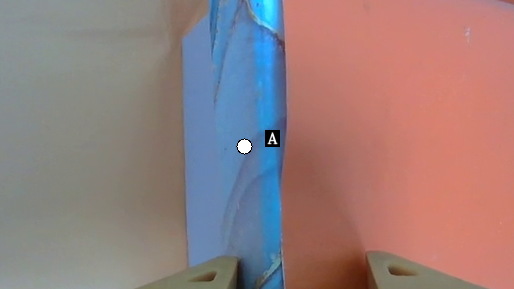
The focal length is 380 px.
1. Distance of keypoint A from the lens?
8.8 cm.
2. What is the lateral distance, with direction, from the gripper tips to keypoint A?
1.3 cm left.
